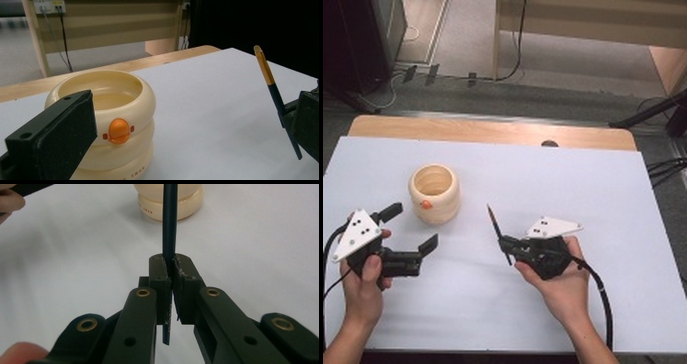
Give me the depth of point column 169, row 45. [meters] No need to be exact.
2.0 meters
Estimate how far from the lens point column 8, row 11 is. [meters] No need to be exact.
3.0 meters
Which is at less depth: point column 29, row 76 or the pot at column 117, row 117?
the pot at column 117, row 117
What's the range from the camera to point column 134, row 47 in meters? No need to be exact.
2.6 meters
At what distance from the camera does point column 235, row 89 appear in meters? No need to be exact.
0.4 meters
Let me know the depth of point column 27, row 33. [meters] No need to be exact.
2.9 meters
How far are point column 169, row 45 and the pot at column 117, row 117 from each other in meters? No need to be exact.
1.9 meters
